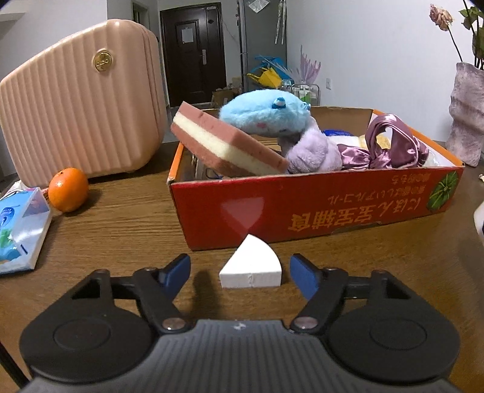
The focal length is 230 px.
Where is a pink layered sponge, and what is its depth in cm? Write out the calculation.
Location: (224, 142)
Edge pixels: (214, 170), (238, 129)
Size in pixels = sqrt((238 - 214)^2 + (170 - 129)^2) = 48 px
True size: about 3.2 cm
Depth = focal length * true size / size in pixels = 230 * 3.2 / 48 = 15.3 cm
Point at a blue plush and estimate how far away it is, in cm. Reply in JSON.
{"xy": [266, 113], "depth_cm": 18.3}
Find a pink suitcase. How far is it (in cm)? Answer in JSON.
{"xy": [82, 100], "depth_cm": 22.8}
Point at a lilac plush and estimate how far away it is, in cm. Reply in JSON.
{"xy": [312, 150], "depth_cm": 19.6}
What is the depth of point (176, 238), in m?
0.21
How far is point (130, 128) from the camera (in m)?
0.27
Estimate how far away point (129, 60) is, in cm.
21.8
